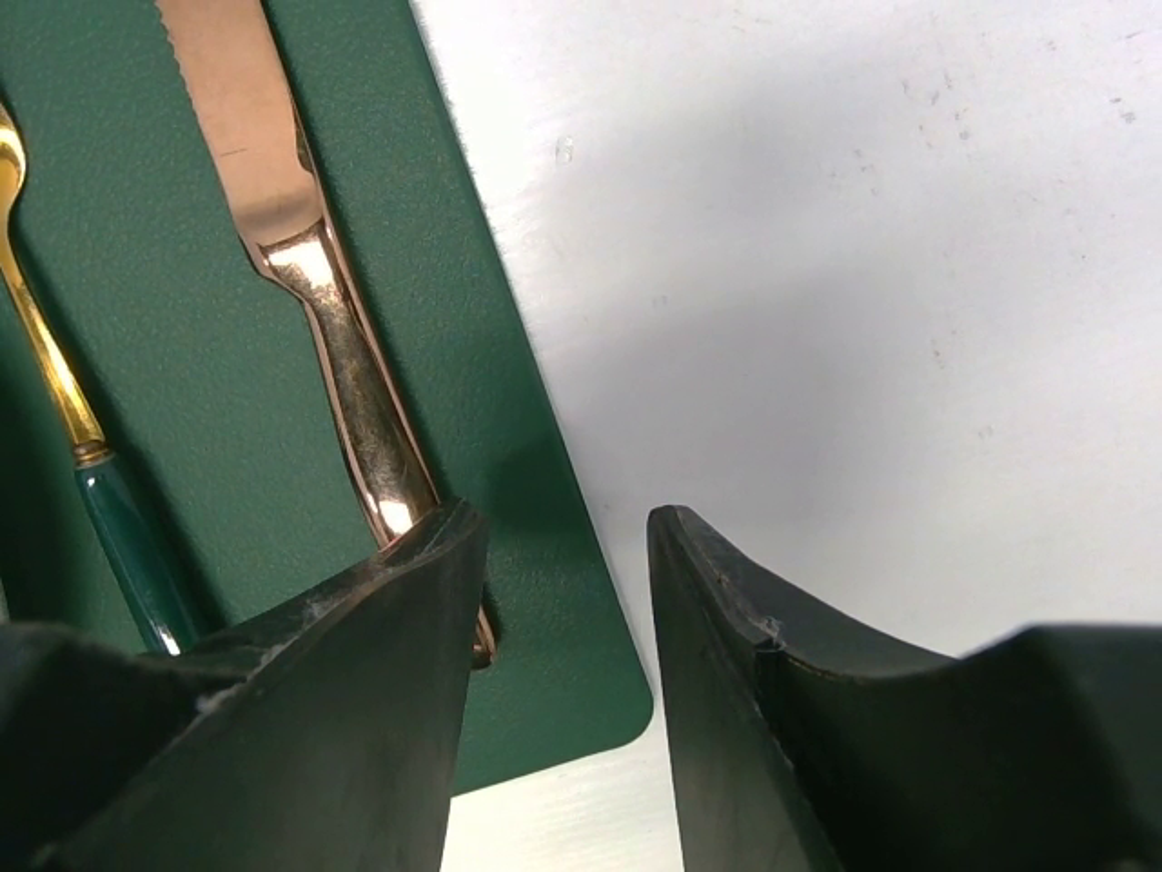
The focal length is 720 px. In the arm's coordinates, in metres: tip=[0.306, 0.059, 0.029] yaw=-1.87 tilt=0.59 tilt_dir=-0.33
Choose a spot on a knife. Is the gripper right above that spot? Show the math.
Knife: pixel (311, 273)
Going straight down, the gripper lands at: (564, 491)
Gap right in the image ≈ -0.053 m
Gap up in the image ≈ 0.050 m
Image right, in the arm's axes = (cos(yaw), sin(yaw)) = (cos(-1.87), sin(-1.87)) = (-0.295, -0.956)
Image up, in the arm's axes = (-sin(yaw), cos(yaw)) = (0.956, -0.295)
Move = gap right × image right + gap up × image up = -0.053 × (-0.295, -0.956) + 0.050 × (0.956, -0.295) = (0.063, 0.036) m
Goal = tip + move = (0.306, 0.059) + (0.063, 0.036) = (0.369, 0.095) m
Length of the move = √(0.063² + 0.036²) = 0.073 m
Lined up (within 0.02 m)? 0.073 ≥ 0.02, so no
